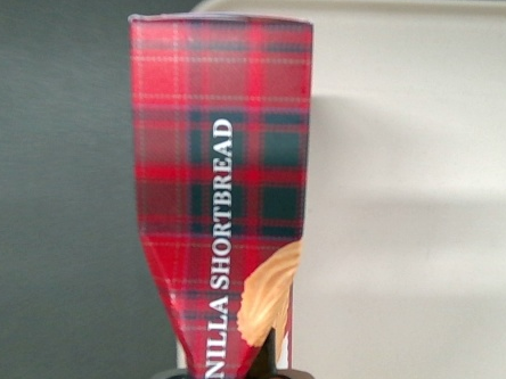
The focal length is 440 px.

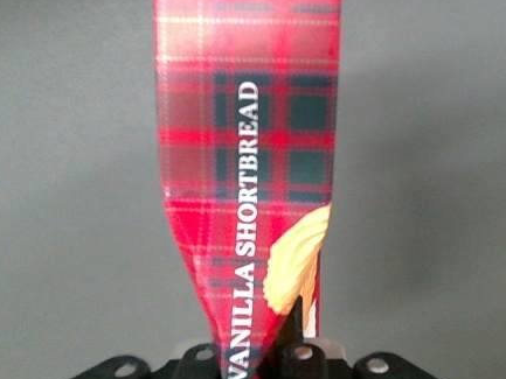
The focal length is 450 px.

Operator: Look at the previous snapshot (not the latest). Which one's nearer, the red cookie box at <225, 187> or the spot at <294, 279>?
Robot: The red cookie box at <225, 187> is closer to the camera.
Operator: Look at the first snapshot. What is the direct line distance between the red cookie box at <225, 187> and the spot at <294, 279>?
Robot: Roughly 0.184m.
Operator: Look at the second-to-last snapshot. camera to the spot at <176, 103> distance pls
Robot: About 0.100m.
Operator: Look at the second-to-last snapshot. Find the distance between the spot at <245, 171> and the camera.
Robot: It's about 0.101m away.
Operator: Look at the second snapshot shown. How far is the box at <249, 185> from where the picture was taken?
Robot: I'd say 0.098m.
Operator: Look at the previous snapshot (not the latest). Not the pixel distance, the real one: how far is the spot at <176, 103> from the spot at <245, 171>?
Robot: Roughly 0.022m.
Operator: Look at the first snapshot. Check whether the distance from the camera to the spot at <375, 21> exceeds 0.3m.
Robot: No.
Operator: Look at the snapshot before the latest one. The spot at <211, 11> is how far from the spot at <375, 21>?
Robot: The distance is about 0.095m.
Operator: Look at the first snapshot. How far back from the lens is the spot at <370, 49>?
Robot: Close to 0.260m.
